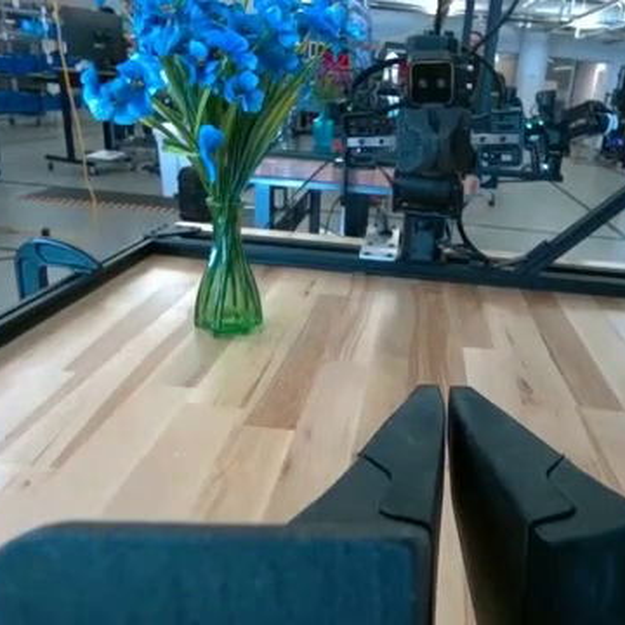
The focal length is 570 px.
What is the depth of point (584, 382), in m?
0.530
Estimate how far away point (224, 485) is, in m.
0.359
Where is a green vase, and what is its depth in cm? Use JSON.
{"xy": [230, 306], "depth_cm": 55.9}
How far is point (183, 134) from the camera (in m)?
0.426
